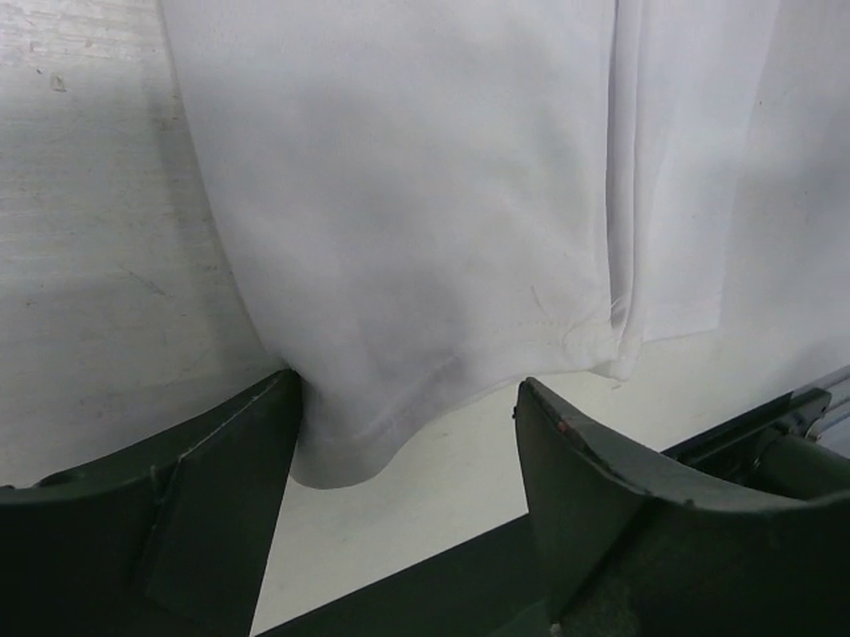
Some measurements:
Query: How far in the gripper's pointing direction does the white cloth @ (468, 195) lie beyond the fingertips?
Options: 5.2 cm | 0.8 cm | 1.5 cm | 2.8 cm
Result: 5.2 cm
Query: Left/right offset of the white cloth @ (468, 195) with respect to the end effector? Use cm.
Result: right by 1.8 cm
